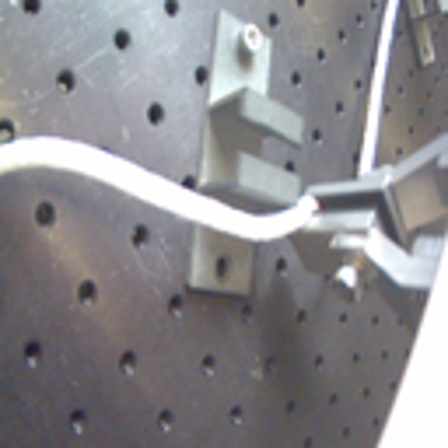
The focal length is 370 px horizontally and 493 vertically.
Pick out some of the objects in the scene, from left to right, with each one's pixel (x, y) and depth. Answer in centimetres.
- metal screw: [250, 36], 14.9 cm
- white cable: [369, 145], 19.2 cm

